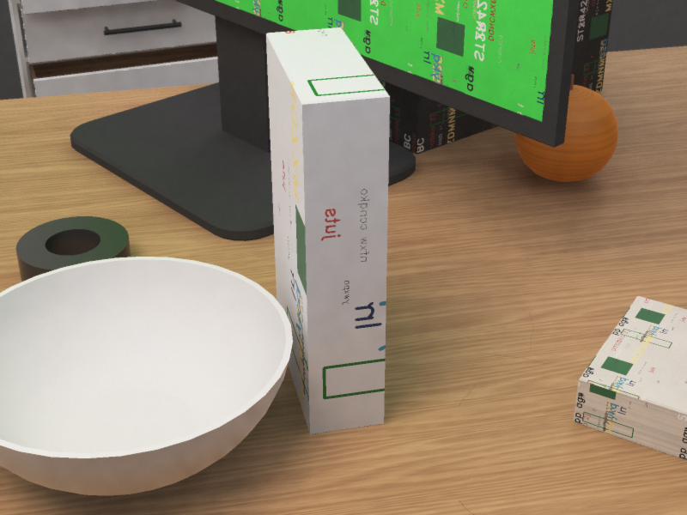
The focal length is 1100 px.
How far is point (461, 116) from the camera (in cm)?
81.2
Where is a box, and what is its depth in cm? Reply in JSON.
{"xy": [331, 222], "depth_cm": 47.0}
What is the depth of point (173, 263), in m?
0.562
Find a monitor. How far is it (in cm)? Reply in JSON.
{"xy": [402, 47], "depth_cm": 62.4}
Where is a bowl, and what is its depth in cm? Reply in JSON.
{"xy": [134, 372], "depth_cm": 55.9}
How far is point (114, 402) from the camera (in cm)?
54.1
